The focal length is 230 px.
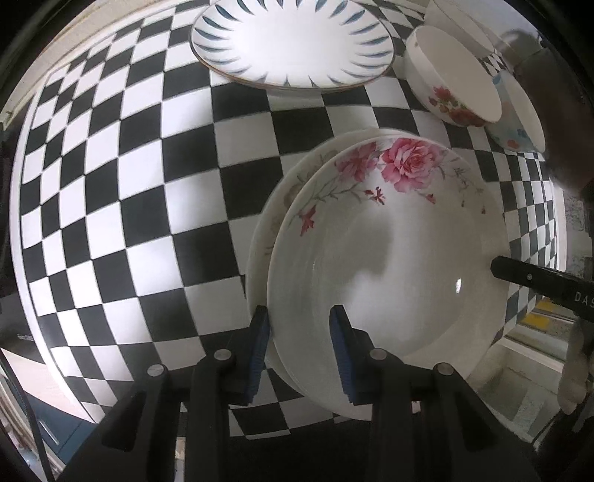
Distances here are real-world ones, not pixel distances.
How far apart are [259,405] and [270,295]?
120 millimetres

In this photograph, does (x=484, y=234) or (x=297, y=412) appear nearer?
(x=484, y=234)

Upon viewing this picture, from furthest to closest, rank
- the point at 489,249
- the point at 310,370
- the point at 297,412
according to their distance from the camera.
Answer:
the point at 297,412 → the point at 489,249 → the point at 310,370

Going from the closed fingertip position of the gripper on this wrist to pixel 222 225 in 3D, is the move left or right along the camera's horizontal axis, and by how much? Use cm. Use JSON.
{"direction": "left", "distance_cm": 5.1}

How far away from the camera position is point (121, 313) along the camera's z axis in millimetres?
137

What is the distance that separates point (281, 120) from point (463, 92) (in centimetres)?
15.1

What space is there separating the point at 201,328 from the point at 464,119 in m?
0.268

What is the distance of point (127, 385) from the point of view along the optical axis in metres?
0.139

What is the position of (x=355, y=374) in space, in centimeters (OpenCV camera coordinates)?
(2.0, 4.3, 7.0)

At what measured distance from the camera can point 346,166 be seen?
11.9 cm

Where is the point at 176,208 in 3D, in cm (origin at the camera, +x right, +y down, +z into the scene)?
(-8.5, -3.0, 14.0)

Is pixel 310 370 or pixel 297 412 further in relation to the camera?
pixel 297 412

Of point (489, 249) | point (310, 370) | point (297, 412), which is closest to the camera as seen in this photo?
point (310, 370)

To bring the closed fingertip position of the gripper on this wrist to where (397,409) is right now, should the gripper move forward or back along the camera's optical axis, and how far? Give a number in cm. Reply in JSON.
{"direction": "back", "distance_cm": 8.1}

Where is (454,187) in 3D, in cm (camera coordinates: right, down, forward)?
(11.9, -4.9, 13.9)

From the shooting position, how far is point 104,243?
0.131 m

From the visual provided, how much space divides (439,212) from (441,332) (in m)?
0.099

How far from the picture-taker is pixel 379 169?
0.132m

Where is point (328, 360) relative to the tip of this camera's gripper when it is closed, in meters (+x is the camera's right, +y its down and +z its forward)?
(0.019, 0.034, 0.000)

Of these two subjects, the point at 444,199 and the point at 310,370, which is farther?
the point at 444,199

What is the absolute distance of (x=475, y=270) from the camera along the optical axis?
0.491ft

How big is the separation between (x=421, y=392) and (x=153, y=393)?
92 mm

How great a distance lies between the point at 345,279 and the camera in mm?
146

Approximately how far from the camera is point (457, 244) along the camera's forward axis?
0.152 metres

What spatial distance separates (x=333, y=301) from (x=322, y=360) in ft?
0.128

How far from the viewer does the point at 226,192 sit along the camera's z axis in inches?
5.70

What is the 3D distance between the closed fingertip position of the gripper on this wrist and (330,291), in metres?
0.026
